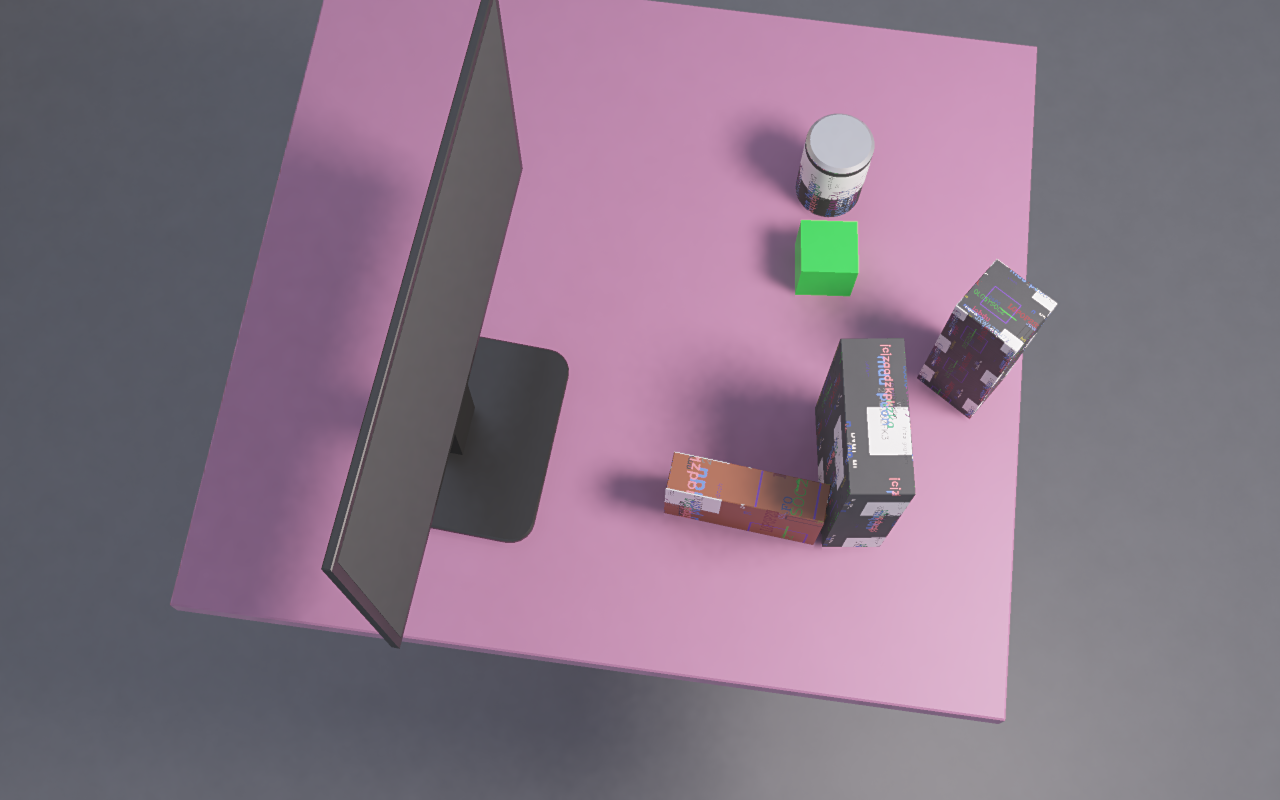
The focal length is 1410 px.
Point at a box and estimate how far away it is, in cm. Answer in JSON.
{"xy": [746, 498], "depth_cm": 139.8}
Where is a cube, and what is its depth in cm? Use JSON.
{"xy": [826, 258], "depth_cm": 152.2}
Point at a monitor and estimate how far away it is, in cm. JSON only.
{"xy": [438, 367], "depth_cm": 124.0}
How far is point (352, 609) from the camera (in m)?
1.450
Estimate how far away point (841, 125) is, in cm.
152.2
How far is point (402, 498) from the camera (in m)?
1.194
